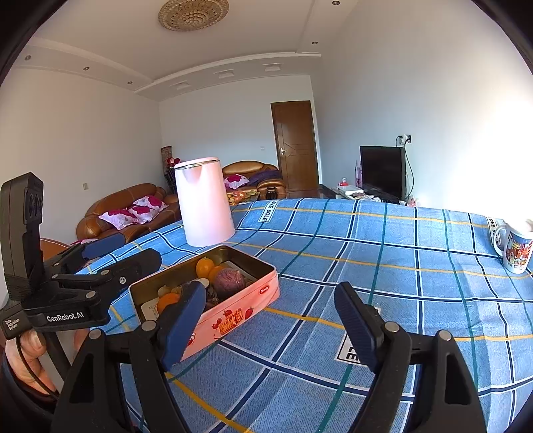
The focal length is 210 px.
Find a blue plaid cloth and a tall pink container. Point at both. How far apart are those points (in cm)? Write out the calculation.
Blue plaid cloth: at (432, 269), depth: about 27.0 cm
Tall pink container: at (204, 206), depth: about 47.5 cm
Offset across the image: about 46.0 cm
Depth offset = 47.5 - 27.0 = 20.5 cm
Distance = sqrt(offset across the image^2 + depth offset^2) = sqrt(46.0^2 + 20.5^2) = 50.4 cm
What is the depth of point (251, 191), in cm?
327.7
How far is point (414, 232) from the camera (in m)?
0.365
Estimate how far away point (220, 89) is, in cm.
364.8
